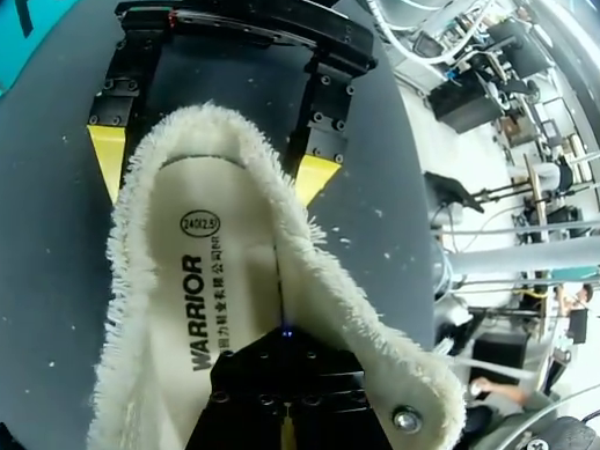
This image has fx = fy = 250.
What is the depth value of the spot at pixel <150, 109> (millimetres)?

about 115 millimetres

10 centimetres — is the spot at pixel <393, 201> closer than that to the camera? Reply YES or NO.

NO

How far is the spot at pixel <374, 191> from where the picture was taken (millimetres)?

about 183 millimetres

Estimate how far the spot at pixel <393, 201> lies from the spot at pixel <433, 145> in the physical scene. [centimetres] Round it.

about 182 centimetres

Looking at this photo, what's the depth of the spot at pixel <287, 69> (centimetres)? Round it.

about 17 centimetres

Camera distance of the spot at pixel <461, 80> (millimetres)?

about 1356 millimetres

